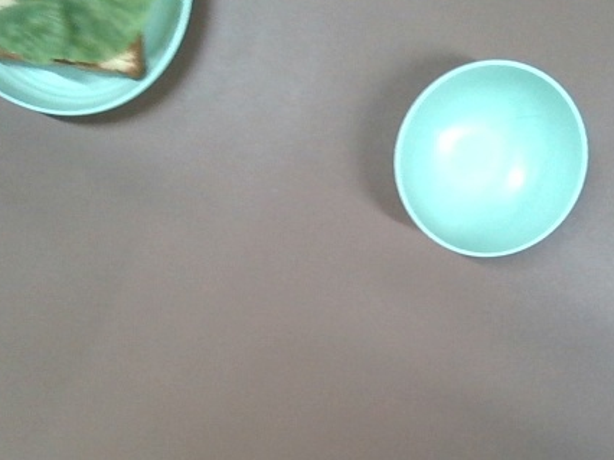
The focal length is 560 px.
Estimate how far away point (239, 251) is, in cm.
46.7
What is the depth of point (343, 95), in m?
0.437
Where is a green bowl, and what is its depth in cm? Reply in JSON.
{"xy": [493, 139], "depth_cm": 43.4}
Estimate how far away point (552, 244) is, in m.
0.462
